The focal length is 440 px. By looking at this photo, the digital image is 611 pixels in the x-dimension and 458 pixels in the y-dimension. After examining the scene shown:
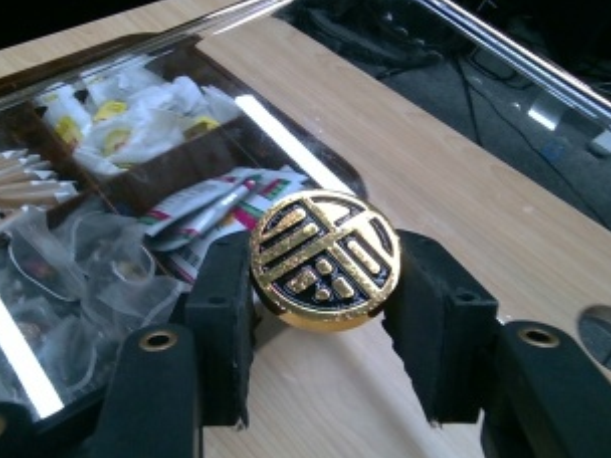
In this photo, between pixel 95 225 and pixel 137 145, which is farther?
pixel 137 145

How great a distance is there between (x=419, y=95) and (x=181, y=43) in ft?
4.392

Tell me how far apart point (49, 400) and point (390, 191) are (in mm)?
265

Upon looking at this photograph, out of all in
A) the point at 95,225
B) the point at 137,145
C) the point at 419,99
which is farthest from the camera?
the point at 419,99

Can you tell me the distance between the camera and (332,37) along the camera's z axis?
67.35 inches

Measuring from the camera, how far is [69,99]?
1.000 ft

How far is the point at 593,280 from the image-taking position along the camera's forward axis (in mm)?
314

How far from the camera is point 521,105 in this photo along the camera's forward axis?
5.089 feet

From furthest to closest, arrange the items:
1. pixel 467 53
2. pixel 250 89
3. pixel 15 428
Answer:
pixel 467 53 > pixel 250 89 > pixel 15 428

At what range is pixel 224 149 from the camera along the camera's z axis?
0.316 meters

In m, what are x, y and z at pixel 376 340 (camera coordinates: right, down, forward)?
(0.043, 0.069, 0.270)

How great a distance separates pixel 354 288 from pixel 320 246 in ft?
0.041

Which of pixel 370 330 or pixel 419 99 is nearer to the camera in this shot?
pixel 370 330

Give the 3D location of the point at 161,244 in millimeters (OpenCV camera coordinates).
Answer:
(-81, 9, 242)

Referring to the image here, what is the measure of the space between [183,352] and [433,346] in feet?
0.137

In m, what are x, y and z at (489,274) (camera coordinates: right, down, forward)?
(0.127, 0.031, 0.309)

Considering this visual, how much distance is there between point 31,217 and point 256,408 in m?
0.163

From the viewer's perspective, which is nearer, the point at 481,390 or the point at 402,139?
the point at 481,390

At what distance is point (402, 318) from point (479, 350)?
0.019 metres

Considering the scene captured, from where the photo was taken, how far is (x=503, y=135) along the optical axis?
144.6 cm

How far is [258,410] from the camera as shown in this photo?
0.780ft

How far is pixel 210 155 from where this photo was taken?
0.309 meters

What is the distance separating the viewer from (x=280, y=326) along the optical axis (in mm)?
265
